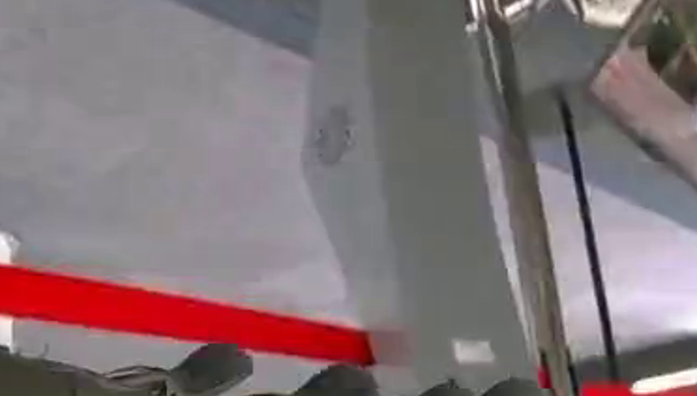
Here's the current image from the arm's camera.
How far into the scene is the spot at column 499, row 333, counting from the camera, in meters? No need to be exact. 1.01
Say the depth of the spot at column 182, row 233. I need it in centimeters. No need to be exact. 274
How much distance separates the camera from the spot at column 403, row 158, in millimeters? 1079
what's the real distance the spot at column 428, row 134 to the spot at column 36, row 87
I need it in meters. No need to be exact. 1.14
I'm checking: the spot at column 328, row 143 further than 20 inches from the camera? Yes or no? yes
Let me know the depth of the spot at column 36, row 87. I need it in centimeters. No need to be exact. 188
